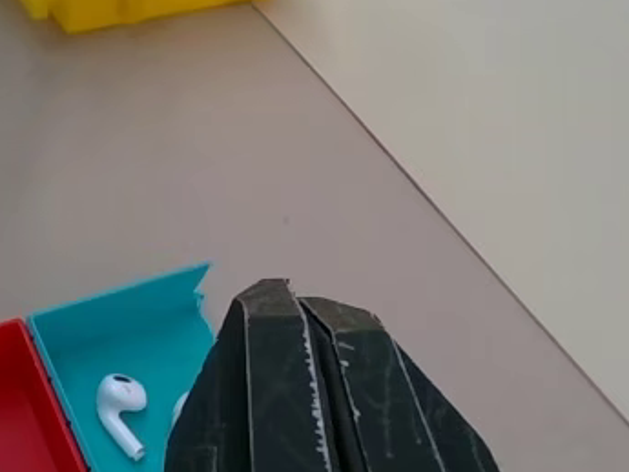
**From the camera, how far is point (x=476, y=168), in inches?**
Roughly 16.6 inches

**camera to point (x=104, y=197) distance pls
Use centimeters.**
Roughly 31.3 centimeters

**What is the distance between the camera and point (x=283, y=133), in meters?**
Roughly 0.382 meters

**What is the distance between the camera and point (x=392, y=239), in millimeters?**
Roughly 363 millimeters

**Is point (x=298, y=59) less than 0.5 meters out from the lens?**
Yes

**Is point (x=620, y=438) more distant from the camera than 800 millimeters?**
No

